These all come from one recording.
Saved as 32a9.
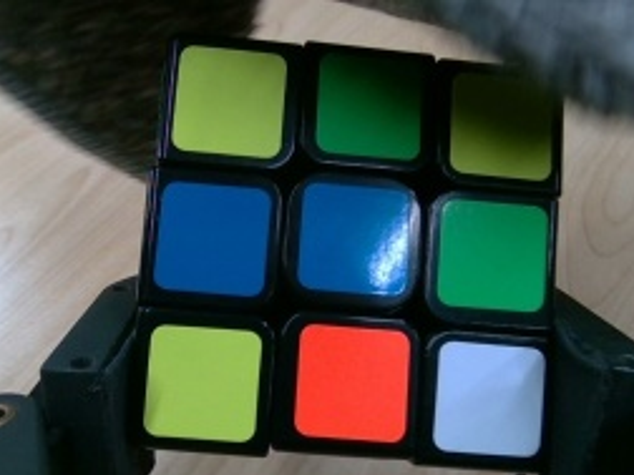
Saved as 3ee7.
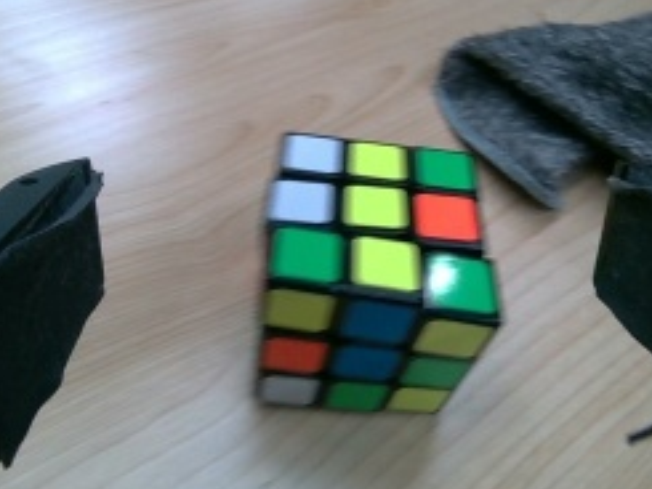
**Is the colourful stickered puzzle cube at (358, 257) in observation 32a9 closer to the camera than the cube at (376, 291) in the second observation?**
Yep

